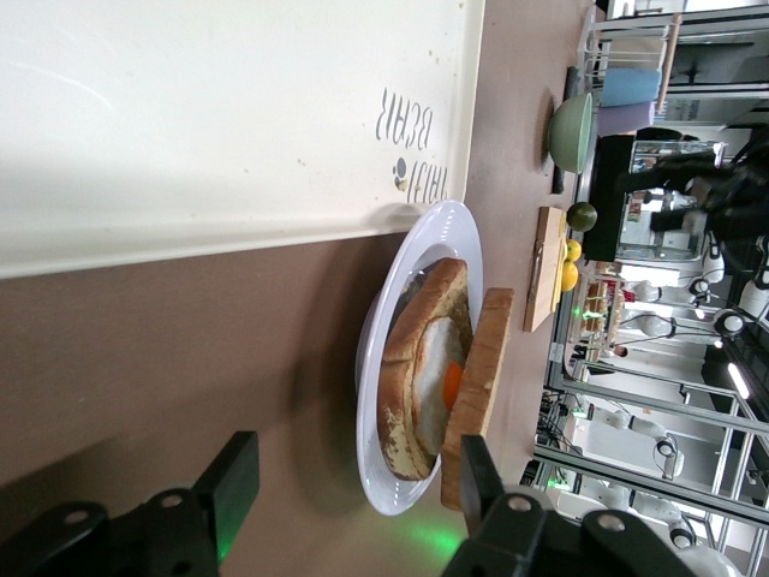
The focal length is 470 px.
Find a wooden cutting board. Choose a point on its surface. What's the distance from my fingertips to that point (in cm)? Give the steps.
Where the fingertips would meet: pixel (359, 469), depth ≈ 16.4 cm
Wooden cutting board: pixel (543, 297), depth ≈ 94.9 cm
Forward = object depth − fingertip depth = 94.9 − 16.4 = 78.5 cm
Right of the fingertips ≈ 32.7 cm
Down from the fingertips ≈ -5.4 cm
Distance = √(forward² + right² + down²) = √(78.5² + 32.7² + (-5.4)²) = 85.2 cm
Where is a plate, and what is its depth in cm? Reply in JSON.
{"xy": [445, 233], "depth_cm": 32.4}
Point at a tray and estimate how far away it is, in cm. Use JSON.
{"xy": [172, 129], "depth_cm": 15.3}
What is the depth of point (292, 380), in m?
0.238
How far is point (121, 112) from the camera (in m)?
0.137
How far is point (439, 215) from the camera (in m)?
0.299
